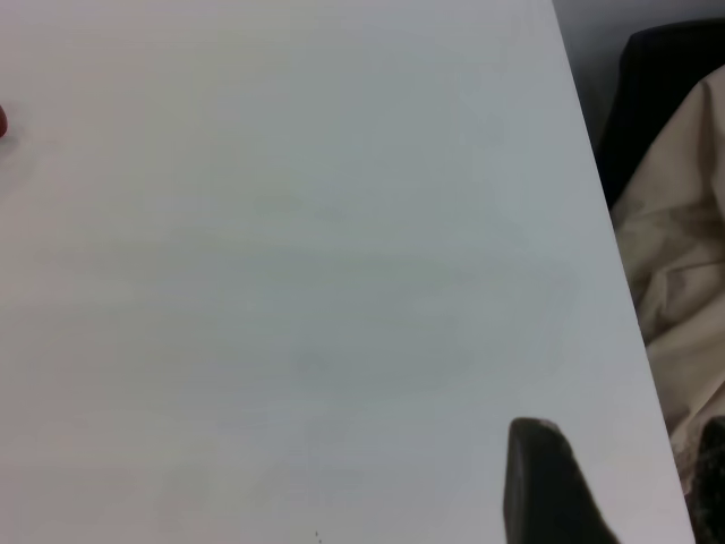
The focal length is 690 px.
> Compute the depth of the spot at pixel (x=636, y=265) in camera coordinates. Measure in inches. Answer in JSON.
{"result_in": 28.2}
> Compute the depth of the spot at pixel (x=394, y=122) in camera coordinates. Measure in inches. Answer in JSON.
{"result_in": 22.8}
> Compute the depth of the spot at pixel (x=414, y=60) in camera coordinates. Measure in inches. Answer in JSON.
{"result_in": 24.4}
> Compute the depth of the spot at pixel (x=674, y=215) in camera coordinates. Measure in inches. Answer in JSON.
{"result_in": 27.9}
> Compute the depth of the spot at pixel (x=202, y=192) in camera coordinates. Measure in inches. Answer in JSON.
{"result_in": 20.8}
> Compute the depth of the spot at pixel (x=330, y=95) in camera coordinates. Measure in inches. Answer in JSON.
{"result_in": 23.2}
